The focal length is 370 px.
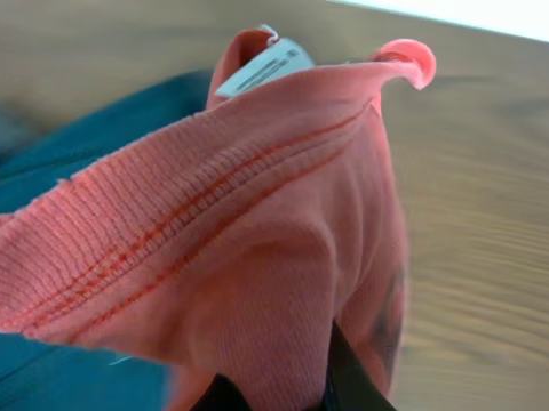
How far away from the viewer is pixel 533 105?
0.385 metres

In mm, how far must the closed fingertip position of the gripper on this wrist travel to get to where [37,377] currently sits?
288

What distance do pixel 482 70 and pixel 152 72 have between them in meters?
0.344

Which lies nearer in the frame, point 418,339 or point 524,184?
point 418,339

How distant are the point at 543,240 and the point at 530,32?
232mm

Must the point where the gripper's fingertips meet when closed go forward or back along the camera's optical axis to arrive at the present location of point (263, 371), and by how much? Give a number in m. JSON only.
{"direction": "back", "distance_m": 0.030}

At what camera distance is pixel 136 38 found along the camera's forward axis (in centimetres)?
36.9

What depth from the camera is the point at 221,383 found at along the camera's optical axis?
0.062 meters

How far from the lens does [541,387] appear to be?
1.025ft

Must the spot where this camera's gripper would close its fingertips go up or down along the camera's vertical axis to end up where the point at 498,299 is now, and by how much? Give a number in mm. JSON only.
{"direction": "down", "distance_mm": 53}

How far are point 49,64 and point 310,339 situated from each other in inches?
15.39

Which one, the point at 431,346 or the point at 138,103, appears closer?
the point at 431,346

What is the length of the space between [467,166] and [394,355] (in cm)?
19.7

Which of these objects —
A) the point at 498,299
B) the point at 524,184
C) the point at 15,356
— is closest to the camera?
the point at 15,356

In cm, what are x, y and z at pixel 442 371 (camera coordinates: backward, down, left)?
(-31.0, 14.3, -14.4)

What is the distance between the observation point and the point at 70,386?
0.291m

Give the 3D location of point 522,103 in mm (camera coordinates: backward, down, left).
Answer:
(-384, -110, -267)

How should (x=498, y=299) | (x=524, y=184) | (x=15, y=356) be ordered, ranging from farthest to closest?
1. (x=524, y=184)
2. (x=498, y=299)
3. (x=15, y=356)

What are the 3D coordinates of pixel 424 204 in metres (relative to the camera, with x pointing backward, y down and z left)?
(-0.347, -0.001, -0.143)

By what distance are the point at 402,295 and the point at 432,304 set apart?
0.098 feet

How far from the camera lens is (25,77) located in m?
0.350

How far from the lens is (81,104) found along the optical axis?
1.138 feet

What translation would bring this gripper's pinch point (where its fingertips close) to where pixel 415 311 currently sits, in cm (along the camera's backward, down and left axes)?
(-22.6, 6.0, -12.1)

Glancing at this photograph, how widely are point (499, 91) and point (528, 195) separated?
0.383 feet

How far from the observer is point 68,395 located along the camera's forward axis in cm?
29.0

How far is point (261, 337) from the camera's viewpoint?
2.81 inches

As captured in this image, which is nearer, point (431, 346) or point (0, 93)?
point (431, 346)
